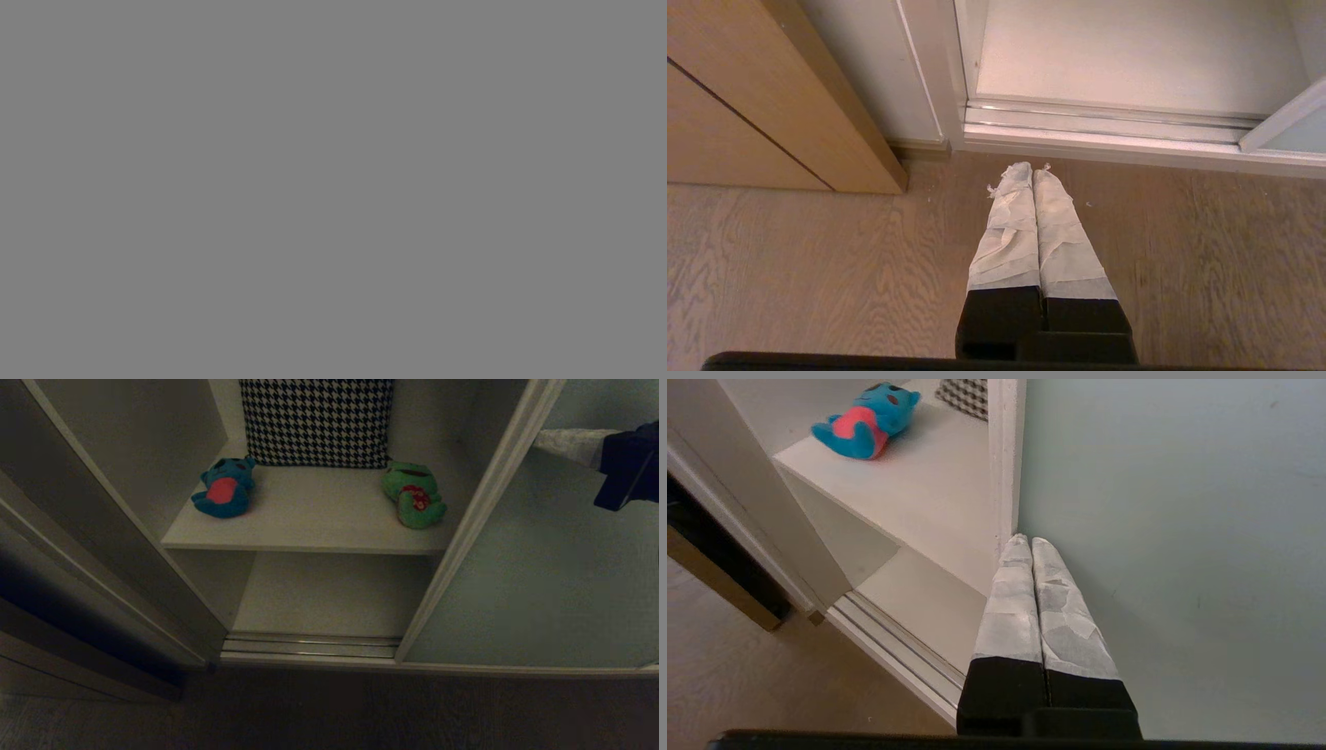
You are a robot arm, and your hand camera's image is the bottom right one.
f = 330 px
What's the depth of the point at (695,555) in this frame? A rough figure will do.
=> approx. 71 cm
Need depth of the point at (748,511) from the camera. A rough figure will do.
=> approx. 64 cm
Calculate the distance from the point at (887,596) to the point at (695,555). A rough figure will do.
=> approx. 43 cm
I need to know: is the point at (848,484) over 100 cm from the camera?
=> no
